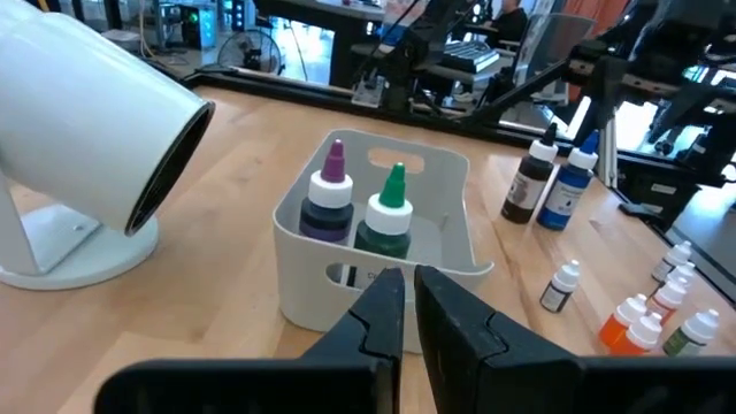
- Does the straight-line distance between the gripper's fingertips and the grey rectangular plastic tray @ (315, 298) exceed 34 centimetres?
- nope
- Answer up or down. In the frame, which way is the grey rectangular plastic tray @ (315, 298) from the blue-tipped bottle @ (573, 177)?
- down
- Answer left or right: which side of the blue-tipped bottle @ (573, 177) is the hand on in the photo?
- left
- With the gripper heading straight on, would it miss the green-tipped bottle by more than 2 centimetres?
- yep
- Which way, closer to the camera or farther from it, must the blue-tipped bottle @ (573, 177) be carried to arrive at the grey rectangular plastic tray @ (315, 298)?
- closer
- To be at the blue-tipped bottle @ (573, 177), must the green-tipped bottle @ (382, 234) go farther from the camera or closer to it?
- farther
